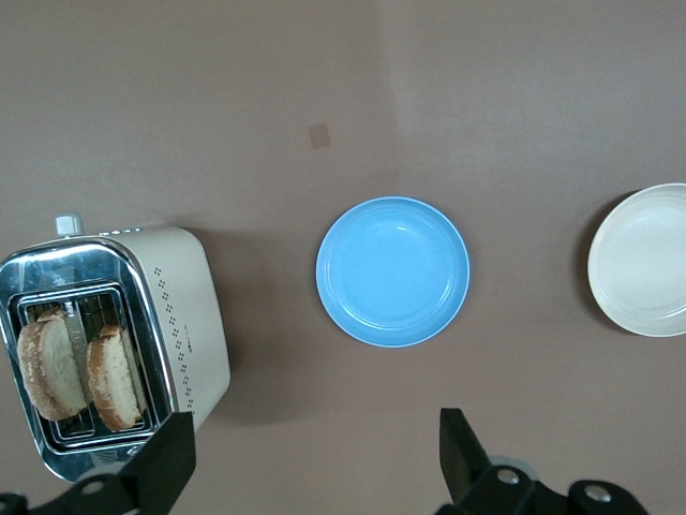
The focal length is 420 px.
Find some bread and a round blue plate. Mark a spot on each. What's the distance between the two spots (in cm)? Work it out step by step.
Bread: at (54, 388), depth ≈ 37.2 cm
Round blue plate: at (391, 260), depth ≈ 55.3 cm
Gap across the image ≈ 34.5 cm
Depth gap = 55.3 - 37.2 = 18.1 cm
Distance = √(gap across the image² + depth gap²) = √(34.5² + 18.1²) = 39.0 cm
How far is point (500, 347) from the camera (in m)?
0.57
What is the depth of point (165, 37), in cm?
53.2
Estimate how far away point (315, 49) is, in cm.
52.8
